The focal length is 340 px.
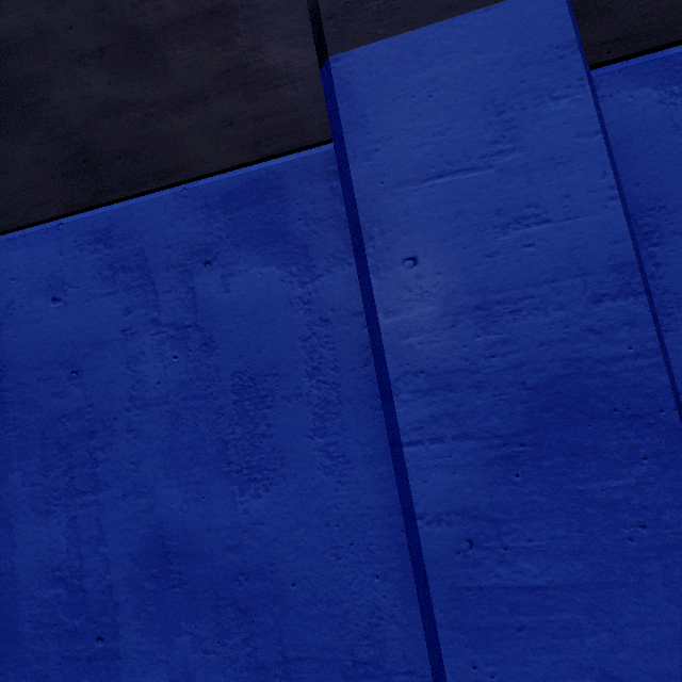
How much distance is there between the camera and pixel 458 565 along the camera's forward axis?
1.19 m

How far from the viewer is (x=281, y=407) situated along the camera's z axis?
1.85 metres

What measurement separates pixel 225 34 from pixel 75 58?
1.06 meters

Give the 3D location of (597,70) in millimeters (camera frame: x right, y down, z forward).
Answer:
(1293, -1363, 1721)

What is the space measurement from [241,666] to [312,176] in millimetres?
2655

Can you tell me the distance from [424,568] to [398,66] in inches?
75.1

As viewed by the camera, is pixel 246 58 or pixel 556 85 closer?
pixel 556 85

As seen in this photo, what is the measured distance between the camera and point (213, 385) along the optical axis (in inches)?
75.7

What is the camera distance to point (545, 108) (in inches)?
49.4

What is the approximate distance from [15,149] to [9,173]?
0.16m

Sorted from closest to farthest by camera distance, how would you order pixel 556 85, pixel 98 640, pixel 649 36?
pixel 556 85 → pixel 649 36 → pixel 98 640

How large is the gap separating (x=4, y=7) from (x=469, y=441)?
4.05 m

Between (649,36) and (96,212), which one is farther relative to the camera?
(96,212)

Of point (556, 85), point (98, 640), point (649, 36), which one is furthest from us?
point (98, 640)

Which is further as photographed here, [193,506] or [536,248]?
[193,506]

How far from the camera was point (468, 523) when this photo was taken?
119 cm

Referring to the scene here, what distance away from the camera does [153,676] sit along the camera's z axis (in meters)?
1.85

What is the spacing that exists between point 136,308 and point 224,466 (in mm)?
1066

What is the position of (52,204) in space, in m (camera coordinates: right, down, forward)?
(-1.85, -0.88, 2.19)

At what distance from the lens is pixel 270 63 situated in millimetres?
2012

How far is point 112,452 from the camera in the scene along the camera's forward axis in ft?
6.54

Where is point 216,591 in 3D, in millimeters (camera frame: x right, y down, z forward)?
(-667, 1348, 1832)

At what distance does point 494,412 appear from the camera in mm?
1206
